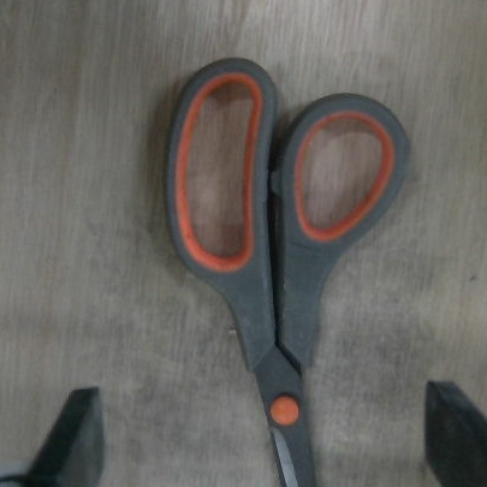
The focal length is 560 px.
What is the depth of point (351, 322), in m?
0.20
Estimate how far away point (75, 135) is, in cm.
18.9
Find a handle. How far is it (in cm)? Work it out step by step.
Position in the image: (242, 277)
Endpoints: (167, 214), (266, 214)
Size in the image = 266 - 167 = 99 px
Actual size ≈ 3.2 cm
Distance = focal length · actual size / size in the image = 560 · 3.2 / 99 = 18.1 cm
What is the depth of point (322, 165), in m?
0.19
